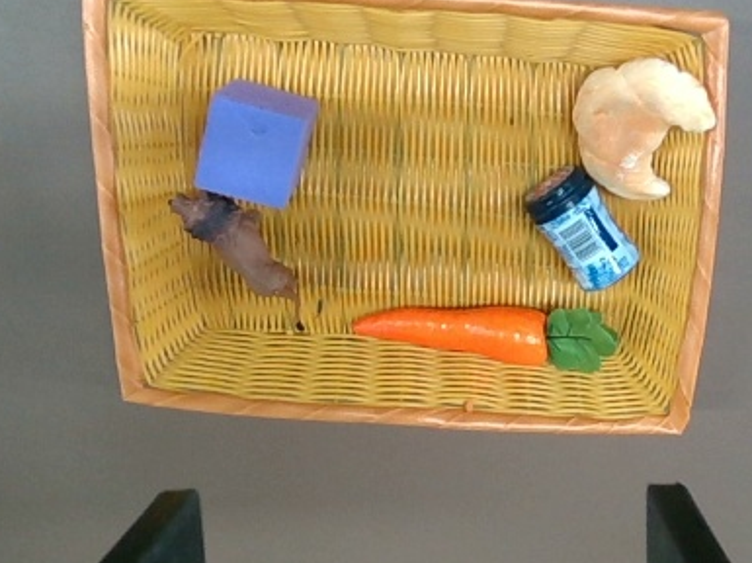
need the TCP aimed at the yellow tray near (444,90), camera frame up or down?
Answer:
up
find the forward offset of the yellow tray from the fingertips along the tool axis
Use centimeters. Digits only.
Answer:
37.6
